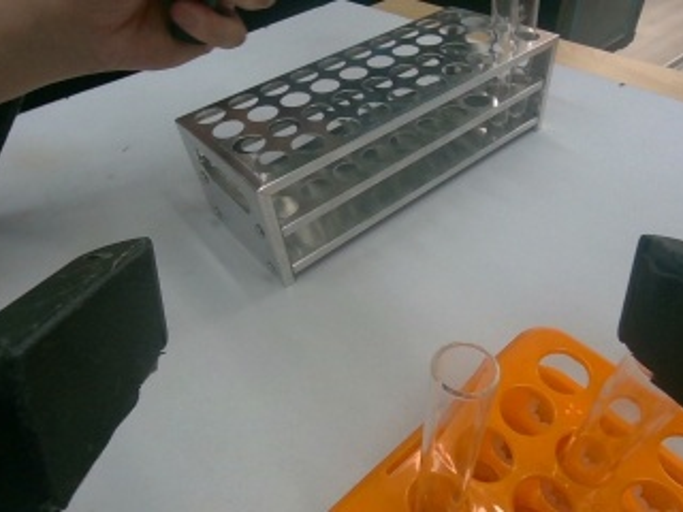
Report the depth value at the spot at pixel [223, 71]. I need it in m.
0.503
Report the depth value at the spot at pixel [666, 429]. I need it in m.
0.149
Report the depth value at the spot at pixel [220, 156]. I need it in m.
0.252
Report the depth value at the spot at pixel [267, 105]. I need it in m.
0.284
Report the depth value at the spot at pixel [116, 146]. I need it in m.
0.416
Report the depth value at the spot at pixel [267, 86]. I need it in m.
0.305
